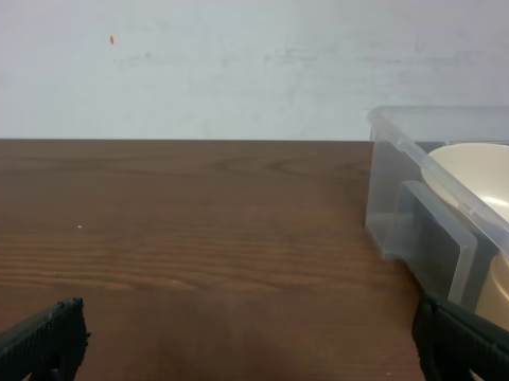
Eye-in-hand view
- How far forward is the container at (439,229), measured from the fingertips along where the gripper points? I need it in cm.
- Approximately 15.5 cm.
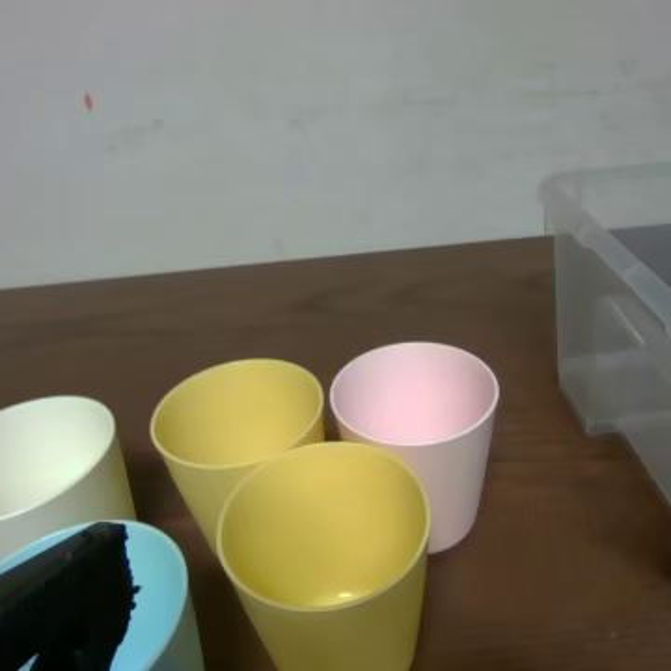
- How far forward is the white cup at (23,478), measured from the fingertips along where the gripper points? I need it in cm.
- Approximately 15.4 cm.
